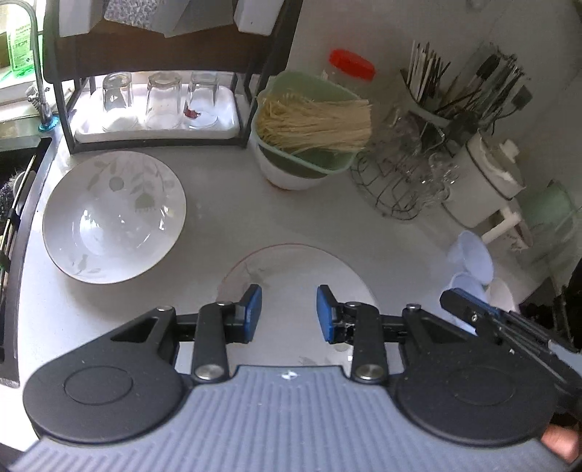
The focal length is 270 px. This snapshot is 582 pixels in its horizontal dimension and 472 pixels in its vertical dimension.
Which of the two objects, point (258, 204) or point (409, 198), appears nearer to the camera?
point (258, 204)

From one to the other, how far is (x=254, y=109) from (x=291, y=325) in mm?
296

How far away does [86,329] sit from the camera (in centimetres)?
21.4

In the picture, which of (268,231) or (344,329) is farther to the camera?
(268,231)

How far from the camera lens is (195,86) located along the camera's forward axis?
367 mm

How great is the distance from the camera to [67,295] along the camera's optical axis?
0.724 feet

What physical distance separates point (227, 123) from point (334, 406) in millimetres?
440

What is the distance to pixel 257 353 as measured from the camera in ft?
0.88

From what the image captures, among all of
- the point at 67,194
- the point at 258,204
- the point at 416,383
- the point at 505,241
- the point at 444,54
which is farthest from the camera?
the point at 505,241

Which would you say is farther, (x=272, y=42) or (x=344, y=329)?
(x=272, y=42)

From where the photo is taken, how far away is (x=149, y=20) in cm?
21.1

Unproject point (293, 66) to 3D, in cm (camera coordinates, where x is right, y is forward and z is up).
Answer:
(0.3, 45.4, 31.0)

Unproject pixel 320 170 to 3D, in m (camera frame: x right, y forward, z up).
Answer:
(0.035, 0.328, 0.072)

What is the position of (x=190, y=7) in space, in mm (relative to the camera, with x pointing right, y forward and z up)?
(-115, 219, 254)

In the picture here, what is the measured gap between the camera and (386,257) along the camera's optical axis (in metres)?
0.41

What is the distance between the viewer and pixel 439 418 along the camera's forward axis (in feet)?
0.13

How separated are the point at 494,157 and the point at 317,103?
388 mm

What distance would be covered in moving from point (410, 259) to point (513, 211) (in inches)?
12.09

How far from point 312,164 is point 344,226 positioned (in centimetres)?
11.8

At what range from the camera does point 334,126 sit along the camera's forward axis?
0.32 meters

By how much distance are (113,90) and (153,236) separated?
24.6 cm

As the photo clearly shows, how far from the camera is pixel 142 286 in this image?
0.26 meters

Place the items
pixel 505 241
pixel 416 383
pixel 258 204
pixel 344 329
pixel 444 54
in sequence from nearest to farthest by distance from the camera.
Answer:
pixel 416 383 < pixel 344 329 < pixel 258 204 < pixel 444 54 < pixel 505 241
